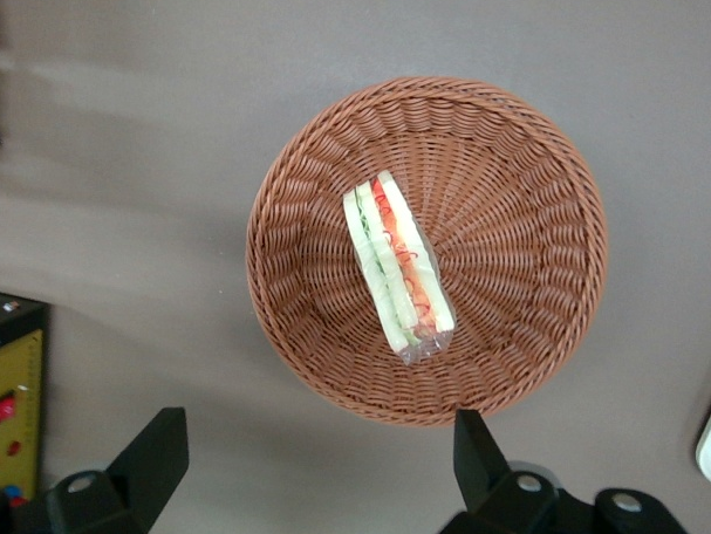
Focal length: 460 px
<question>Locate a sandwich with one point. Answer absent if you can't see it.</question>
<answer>(x=398, y=260)</answer>
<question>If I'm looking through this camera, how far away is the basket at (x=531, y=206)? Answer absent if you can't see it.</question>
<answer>Approximately 39.8 cm.</answer>
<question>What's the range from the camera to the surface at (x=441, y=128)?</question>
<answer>Its depth is about 38.4 cm.</answer>
